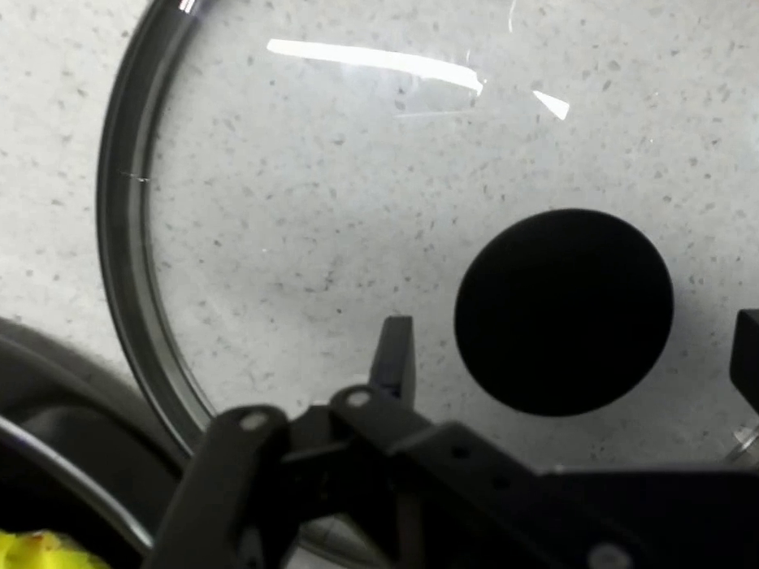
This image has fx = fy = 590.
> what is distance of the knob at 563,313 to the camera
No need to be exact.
Roughly 6 in.
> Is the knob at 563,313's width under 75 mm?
Yes.
